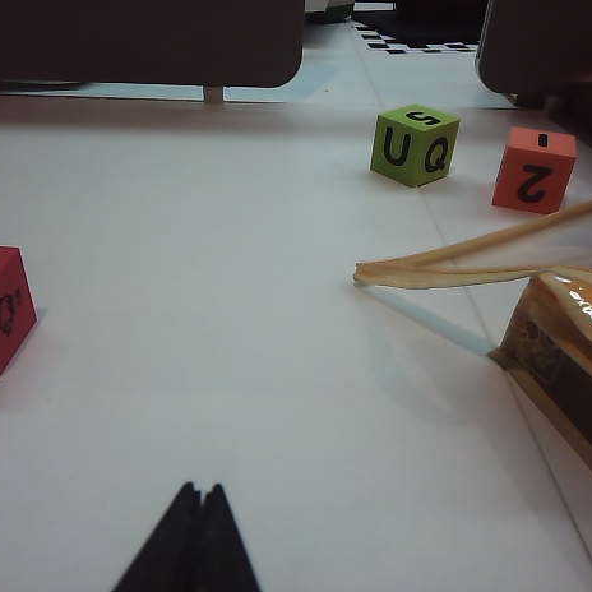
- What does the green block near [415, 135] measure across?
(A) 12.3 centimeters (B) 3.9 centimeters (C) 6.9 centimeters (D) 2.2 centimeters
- C
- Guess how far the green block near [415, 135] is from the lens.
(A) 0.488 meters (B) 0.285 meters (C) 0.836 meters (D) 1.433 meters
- A
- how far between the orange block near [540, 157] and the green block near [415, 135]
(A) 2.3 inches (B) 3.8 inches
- B
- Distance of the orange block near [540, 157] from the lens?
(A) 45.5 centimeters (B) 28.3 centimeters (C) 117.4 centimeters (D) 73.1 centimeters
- A
